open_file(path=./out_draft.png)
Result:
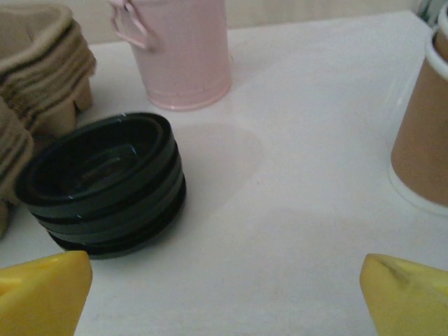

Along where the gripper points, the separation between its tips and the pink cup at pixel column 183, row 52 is 17 centimetres.
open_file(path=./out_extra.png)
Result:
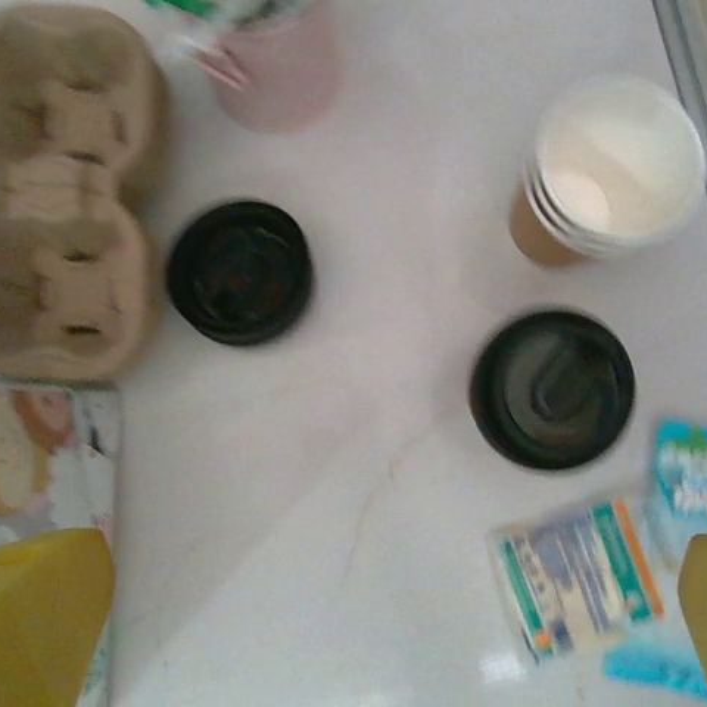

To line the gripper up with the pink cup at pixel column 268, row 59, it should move 7 centimetres left and 7 centimetres up.
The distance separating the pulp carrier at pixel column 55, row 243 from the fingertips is 34 centimetres.
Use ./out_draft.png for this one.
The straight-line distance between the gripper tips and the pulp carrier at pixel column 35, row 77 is 19 centimetres.
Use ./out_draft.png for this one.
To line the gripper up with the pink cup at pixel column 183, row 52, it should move 3 centimetres left and 6 centimetres up.
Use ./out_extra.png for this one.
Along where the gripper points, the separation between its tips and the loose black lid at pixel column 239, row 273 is 28 centimetres.
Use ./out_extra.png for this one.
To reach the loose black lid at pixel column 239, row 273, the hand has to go left.
